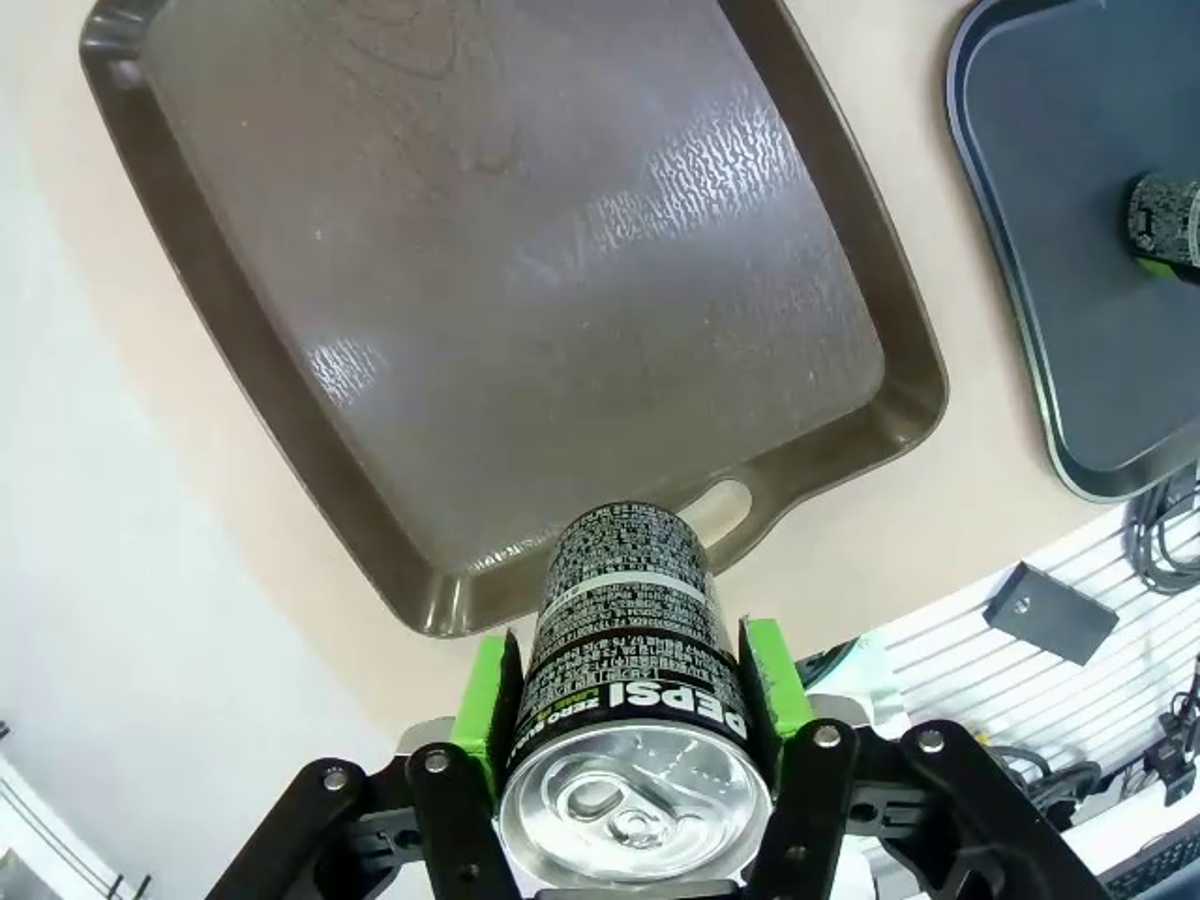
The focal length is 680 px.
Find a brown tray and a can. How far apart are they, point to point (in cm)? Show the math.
Brown tray: pixel (514, 257), depth: about 28.1 cm
Can: pixel (634, 786), depth: about 9.6 cm
Gap in the image plane: about 14.2 cm
Depth gap = 28.1 - 9.6 = 18.5 cm
Distance = sqrt(gap in the image plane^2 + depth gap^2) = sqrt(14.2^2 + 18.5^2) = 23.3 cm
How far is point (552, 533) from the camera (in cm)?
33.5
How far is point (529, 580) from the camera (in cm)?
33.5
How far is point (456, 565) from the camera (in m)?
0.348
